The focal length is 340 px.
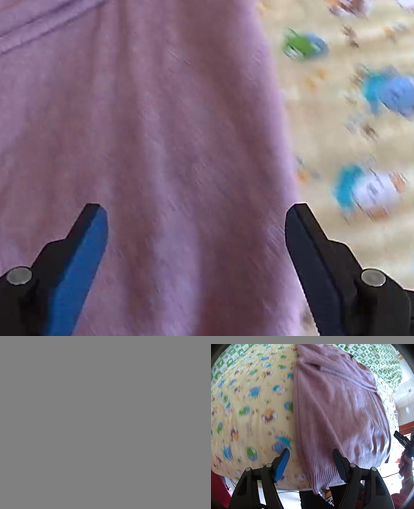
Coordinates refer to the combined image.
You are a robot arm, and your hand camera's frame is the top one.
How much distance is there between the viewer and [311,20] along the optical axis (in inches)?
7.68

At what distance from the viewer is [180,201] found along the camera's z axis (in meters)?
0.167

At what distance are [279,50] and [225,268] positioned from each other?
0.421 feet

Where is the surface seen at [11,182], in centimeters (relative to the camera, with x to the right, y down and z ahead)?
(-14.0, 1.4, 22.0)

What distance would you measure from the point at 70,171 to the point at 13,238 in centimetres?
6.3

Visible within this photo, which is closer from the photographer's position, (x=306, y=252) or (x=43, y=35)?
(x=306, y=252)

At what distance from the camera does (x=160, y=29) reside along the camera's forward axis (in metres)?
0.218

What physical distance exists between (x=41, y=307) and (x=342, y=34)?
202 mm

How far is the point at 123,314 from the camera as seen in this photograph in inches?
6.02

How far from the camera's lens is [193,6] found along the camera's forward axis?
21.3 cm

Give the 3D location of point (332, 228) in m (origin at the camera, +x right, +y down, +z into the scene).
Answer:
(0.059, 0.030, 0.154)

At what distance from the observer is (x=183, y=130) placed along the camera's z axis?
0.181 metres

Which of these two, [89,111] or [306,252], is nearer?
[306,252]

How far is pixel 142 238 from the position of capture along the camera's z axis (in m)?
0.167

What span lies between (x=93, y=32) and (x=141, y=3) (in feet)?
0.151

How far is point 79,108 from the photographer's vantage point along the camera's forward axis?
222mm

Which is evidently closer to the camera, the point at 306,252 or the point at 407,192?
the point at 306,252

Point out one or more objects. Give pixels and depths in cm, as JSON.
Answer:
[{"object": "sweater", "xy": [88, 99], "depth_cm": 22.1}]
